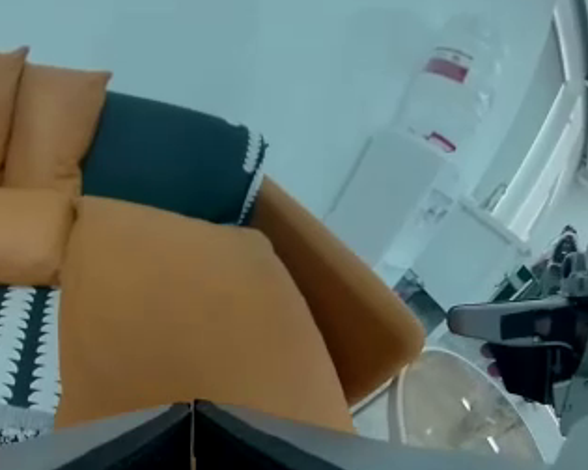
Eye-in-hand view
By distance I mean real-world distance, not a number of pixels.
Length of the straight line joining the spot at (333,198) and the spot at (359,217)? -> about 13.1 cm
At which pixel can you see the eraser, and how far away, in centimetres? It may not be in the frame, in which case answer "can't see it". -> can't see it
